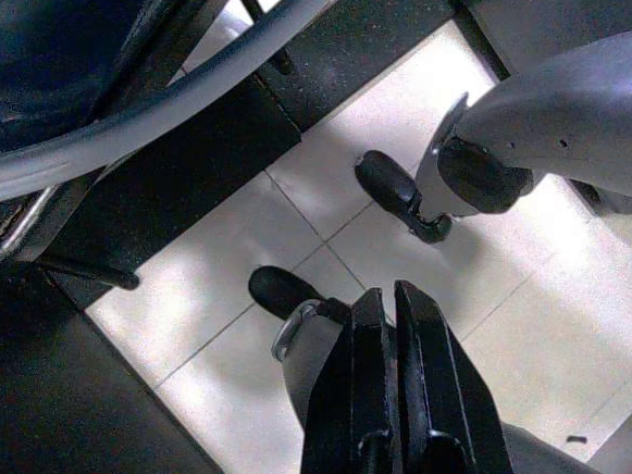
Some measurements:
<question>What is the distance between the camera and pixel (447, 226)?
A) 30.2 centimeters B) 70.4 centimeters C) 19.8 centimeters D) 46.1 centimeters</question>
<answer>B) 70.4 centimeters</answer>
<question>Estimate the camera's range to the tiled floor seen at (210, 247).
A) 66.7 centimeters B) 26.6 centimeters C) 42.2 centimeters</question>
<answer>A) 66.7 centimeters</answer>
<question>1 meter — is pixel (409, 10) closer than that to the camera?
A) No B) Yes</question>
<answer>B) Yes</answer>
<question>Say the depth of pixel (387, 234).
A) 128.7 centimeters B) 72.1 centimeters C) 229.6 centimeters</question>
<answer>B) 72.1 centimeters</answer>
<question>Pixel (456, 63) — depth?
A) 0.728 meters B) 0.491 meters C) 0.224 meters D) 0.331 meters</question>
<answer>A) 0.728 meters</answer>
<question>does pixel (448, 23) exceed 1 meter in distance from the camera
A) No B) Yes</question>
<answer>A) No</answer>
